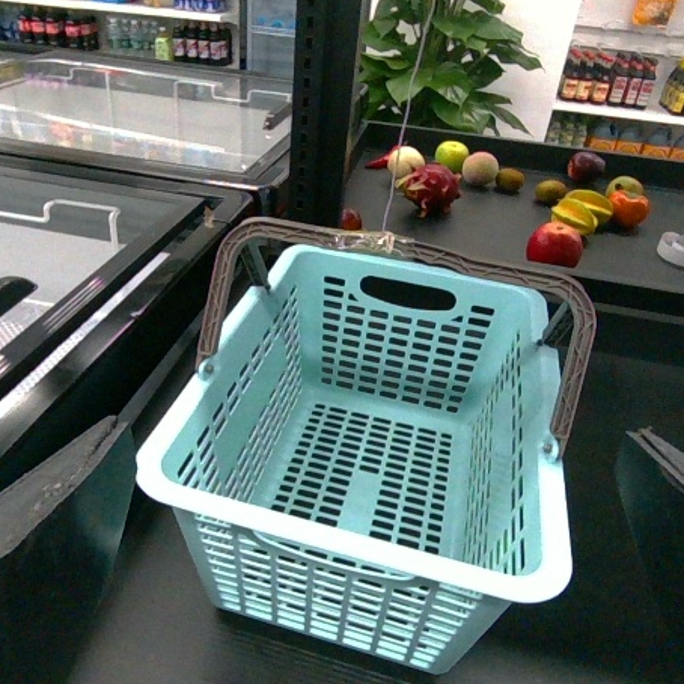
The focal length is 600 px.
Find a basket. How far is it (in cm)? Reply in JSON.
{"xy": [353, 458], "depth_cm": 68.1}
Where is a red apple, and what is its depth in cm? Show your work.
Pixel: (553, 243)
Opposite edges: (529, 239), (583, 247)
Size in pixels = √((583 − 529)² + (247 − 239)²) = 55 px
Actual size ≈ 9.4 cm
Distance = focal length × actual size ÷ size in pixels = 600 × 9.4 ÷ 55 = 102.5 cm
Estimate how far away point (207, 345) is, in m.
0.476
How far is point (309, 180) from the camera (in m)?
0.890
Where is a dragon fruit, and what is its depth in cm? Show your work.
Pixel: (430, 186)
Opposite edges: (420, 168), (449, 208)
Size in pixels = √((449 − 420)² + (208 − 168)²) = 49 px
Actual size ≈ 10.6 cm
Distance = focal length × actual size ÷ size in pixels = 600 × 10.6 ÷ 49 = 129.8 cm
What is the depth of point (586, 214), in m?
1.241
